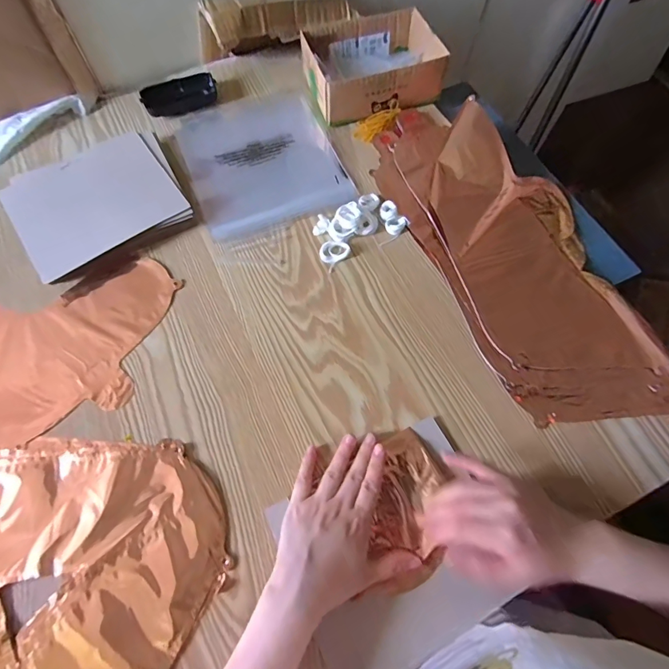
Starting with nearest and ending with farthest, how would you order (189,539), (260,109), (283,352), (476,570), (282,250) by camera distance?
1. (476,570)
2. (189,539)
3. (283,352)
4. (282,250)
5. (260,109)

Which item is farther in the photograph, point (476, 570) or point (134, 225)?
point (134, 225)

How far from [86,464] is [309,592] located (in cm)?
25.5

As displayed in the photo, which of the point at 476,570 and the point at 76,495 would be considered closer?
the point at 476,570

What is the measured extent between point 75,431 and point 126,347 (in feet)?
0.331

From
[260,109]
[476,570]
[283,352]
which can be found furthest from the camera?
[260,109]

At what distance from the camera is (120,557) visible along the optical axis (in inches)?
15.16

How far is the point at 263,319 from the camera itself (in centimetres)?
48.0

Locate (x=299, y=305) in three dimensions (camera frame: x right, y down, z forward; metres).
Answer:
(-0.043, -0.037, 0.487)

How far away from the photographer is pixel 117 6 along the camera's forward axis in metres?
0.540

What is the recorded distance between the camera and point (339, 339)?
0.473 meters

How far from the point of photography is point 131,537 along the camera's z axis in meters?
0.392

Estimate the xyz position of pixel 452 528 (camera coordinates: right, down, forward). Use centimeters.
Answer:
(9.5, 15.7, 34.8)

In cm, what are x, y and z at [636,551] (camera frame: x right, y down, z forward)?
(24.2, 17.3, 34.9)

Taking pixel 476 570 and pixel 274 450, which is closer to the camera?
pixel 476 570

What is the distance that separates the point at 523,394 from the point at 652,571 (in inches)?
6.72

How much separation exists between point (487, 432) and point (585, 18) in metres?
1.035

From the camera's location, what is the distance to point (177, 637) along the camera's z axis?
366mm

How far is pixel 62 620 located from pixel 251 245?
0.416 metres

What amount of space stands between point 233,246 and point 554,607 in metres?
0.532

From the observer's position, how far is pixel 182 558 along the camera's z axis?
1.275ft

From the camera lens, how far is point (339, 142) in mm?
589

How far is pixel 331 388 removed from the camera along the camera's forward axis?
0.452 meters
